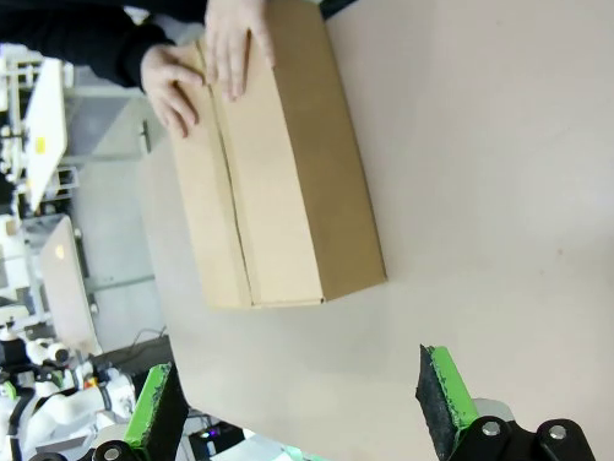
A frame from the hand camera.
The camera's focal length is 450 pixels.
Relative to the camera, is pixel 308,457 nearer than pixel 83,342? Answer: yep
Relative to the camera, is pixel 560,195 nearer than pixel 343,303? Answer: yep
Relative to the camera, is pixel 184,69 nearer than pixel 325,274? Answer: nope
